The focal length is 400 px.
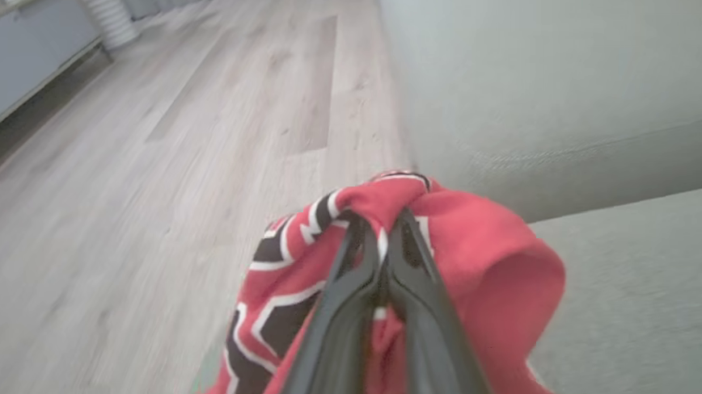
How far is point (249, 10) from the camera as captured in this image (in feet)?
8.602

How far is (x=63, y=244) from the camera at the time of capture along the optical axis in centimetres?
116.2

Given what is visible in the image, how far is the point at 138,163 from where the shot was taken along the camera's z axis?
1.403 meters

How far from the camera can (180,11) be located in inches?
126.20

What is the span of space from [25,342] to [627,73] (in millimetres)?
1250

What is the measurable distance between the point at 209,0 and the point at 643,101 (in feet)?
11.554

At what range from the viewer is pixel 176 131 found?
150.8cm

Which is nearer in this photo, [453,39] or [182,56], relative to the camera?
[453,39]

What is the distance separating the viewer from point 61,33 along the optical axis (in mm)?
2158

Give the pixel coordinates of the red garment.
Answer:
[487, 257]

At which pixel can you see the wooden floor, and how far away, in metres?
(146, 158), 1.414 metres

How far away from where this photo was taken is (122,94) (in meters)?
2.020

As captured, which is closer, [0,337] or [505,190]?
[505,190]

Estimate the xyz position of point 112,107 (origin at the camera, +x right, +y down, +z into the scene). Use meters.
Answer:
(-1.121, -0.423, 1.913)

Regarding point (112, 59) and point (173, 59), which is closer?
point (173, 59)

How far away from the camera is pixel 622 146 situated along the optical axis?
0.389m

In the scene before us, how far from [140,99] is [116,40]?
1209 millimetres

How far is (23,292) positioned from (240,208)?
596 mm

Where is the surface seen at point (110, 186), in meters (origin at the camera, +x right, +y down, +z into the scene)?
(-0.786, -0.037, 1.339)
